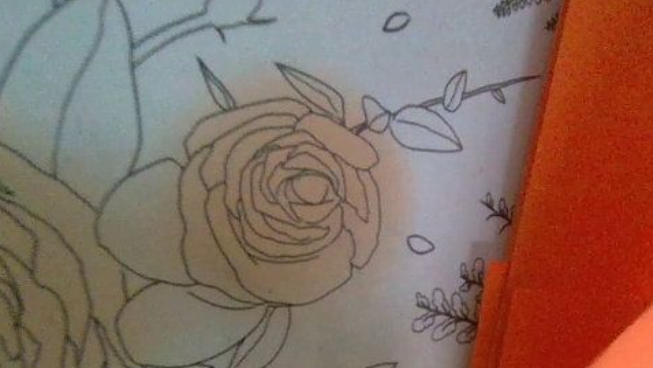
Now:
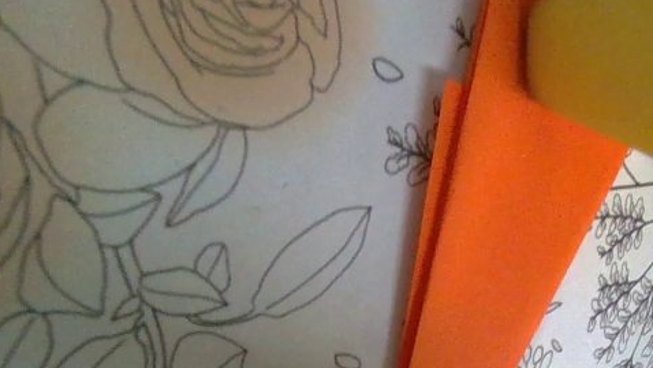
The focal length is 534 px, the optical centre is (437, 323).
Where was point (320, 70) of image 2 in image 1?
[360, 250]
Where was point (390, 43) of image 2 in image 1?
[424, 221]
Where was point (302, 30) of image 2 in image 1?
[347, 219]
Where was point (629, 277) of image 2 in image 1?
out of view
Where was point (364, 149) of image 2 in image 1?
[394, 314]
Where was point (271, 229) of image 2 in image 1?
out of view
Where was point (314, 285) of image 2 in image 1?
out of view
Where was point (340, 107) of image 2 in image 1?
[375, 280]
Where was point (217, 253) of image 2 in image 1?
out of view
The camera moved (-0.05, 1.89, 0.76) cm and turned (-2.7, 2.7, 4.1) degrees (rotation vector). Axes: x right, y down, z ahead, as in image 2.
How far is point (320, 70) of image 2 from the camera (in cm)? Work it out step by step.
Match in image 1: (360, 250)
Lens distortion: small
Without the rotation = (360, 250) rotated by (2.7, -2.7, -4.1) degrees = (327, 230)
Shift in y = 230 - 70 = 160 px
Pixels from centre = 230 - 323 = -93 px
Depth = (focal length * move down - pixels from centre * move ahead) / shift = (534 * 1.89 - (-93) * 0.76) / 160 = (1009.26 - (-70.68)) / 160 = 1079.94 / 160 = 6.7 cm
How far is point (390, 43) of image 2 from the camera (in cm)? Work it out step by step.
Match in image 1: (424, 221)
Lens distortion: small
Without the rotation = (424, 221) rotated by (2.7, -2.7, -4.1) degrees = (390, 196)
Shift in y = 196 - 43 = 153 px
Pixels from centre = 196 - 323 = -127 px
Depth = (focal length * move down - pixels from centre * move ahead) / shift = (534 * 1.89 - (-127) * 0.76) / 153 = (1009.26 - (-96.52)) / 153 = 1105.78 / 153 = 7.2 cm
